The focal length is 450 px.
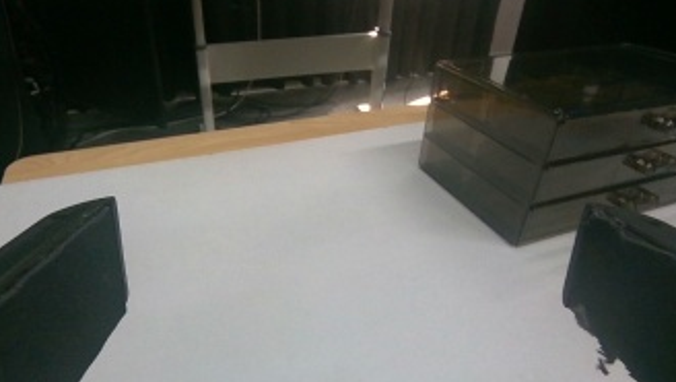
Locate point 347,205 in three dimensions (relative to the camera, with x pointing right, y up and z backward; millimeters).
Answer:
(7, -12, -380)

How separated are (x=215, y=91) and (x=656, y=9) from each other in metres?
1.733

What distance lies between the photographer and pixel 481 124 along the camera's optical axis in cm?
35.4

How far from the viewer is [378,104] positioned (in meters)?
2.045

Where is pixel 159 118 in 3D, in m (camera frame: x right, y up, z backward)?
(-0.686, 0.277, -1.676)

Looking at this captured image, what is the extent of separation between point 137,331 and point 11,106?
4.123ft

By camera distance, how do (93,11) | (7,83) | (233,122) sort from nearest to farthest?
(7,83) < (93,11) < (233,122)

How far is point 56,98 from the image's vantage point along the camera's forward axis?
1.747 meters

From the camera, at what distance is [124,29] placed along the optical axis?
152.9cm

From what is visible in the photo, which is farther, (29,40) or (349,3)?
(349,3)

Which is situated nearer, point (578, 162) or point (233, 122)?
point (578, 162)

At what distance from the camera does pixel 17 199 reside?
35.9cm

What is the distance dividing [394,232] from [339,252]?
2.04 inches

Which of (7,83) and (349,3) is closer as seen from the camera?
(7,83)

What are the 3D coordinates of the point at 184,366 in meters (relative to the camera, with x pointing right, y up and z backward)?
(-0.084, -0.096, -0.236)

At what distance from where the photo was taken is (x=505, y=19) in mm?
2615

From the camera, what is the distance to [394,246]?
13.23 inches

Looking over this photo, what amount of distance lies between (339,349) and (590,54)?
36.4 cm

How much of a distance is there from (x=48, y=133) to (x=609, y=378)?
1893 millimetres

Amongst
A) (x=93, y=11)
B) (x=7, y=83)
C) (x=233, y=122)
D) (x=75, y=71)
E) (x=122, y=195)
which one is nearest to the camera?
(x=122, y=195)

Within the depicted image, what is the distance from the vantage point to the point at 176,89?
2.102 m

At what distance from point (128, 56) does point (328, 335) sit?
162.3cm

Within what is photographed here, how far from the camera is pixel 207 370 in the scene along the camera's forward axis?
235 mm
